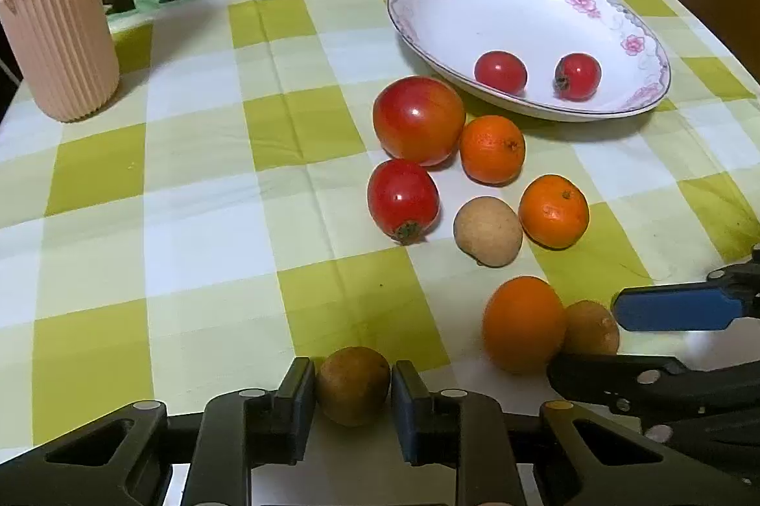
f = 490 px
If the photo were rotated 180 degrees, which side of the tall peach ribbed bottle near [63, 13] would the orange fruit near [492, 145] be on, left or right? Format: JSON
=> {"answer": "left"}
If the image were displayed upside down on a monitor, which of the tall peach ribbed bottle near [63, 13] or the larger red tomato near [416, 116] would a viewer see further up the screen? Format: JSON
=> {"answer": "the larger red tomato"}
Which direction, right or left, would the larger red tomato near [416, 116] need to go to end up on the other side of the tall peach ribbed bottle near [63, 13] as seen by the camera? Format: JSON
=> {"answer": "left"}
